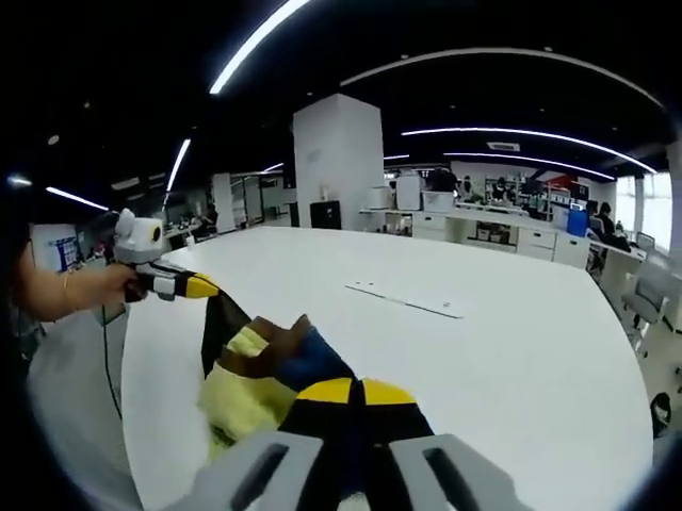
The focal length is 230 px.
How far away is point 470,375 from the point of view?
0.255 m

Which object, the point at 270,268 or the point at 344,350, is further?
the point at 270,268

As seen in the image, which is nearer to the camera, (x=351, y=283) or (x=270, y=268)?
(x=351, y=283)

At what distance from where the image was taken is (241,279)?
25.94 inches

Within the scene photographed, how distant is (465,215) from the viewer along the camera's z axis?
2011mm

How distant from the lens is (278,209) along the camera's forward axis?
558.4cm

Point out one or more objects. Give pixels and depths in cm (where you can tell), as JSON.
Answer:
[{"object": "white bench", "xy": [512, 351], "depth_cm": 27.8}, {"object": "garment", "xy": [261, 367]}]

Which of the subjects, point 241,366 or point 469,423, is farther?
point 469,423

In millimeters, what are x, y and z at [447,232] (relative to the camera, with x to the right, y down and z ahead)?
(996, -439, 2182)

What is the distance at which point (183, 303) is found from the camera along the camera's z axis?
509mm

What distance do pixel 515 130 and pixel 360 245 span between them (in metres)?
4.783

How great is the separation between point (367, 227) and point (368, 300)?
2688 millimetres

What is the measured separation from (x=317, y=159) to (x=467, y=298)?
298.2 centimetres

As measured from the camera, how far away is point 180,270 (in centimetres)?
25.2

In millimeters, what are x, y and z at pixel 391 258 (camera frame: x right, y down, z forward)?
(135, -55, 754)

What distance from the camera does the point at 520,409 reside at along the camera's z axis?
0.179m

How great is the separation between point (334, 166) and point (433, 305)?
8.898 ft

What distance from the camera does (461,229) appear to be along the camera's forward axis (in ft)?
8.591
